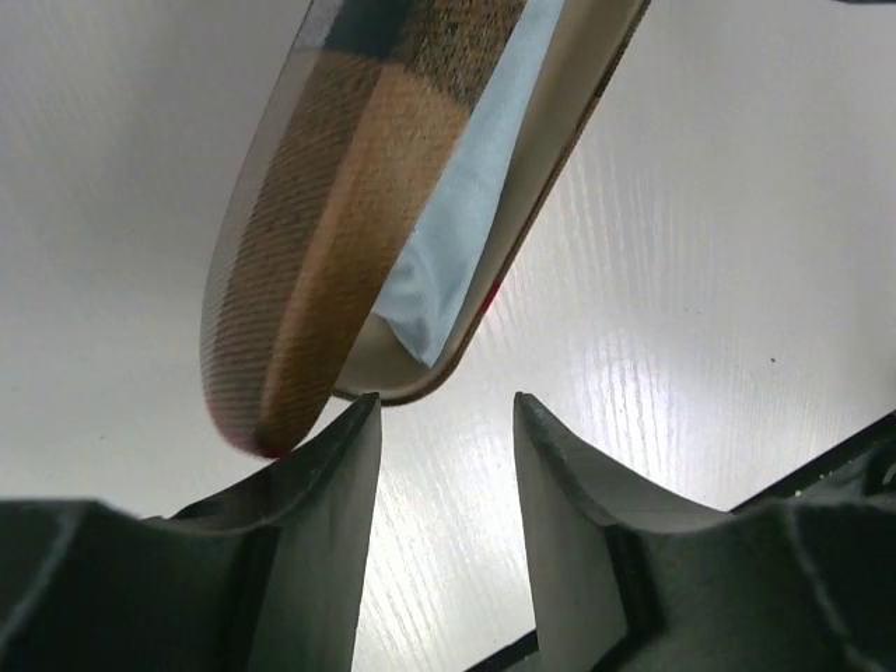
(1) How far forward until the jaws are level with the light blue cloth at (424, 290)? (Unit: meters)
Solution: 0.030 m.
